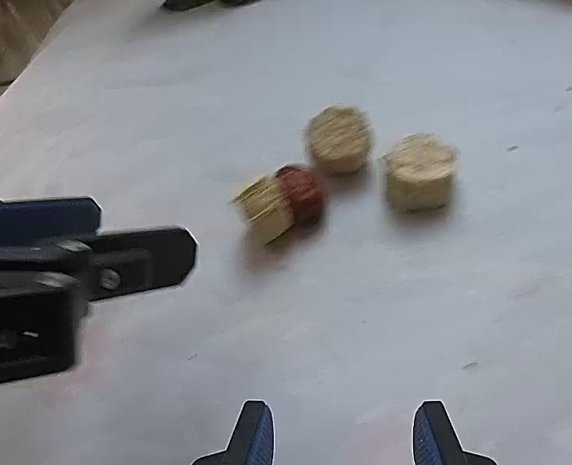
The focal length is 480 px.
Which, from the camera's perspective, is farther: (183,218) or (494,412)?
(183,218)

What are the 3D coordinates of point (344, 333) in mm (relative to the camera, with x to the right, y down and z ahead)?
(21, 36, 168)

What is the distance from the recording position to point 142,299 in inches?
8.10

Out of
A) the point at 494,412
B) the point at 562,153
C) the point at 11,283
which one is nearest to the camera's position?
the point at 11,283

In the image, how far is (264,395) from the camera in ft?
0.534

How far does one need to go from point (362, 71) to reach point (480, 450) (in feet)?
0.664

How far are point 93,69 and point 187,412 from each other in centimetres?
31.8

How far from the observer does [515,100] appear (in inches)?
8.37

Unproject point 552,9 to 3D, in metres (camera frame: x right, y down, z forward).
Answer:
(0.166, -0.151, 0.254)

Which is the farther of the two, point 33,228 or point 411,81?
point 411,81

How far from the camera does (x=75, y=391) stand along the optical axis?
0.616ft

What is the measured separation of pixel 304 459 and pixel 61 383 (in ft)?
0.385

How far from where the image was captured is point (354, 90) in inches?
9.76

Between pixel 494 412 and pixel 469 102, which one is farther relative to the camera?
pixel 469 102

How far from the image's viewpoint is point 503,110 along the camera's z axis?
0.691 ft

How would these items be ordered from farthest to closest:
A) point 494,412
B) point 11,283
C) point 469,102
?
point 469,102
point 494,412
point 11,283

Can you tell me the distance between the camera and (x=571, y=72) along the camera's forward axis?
21.6 centimetres

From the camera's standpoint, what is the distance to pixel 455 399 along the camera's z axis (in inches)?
5.58

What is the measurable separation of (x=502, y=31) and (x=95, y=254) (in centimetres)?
25.1

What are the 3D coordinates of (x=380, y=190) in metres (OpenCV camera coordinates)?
(0.040, -0.018, 0.202)

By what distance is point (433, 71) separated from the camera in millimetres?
241

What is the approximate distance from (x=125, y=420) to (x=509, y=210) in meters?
0.173

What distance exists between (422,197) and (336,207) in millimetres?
38
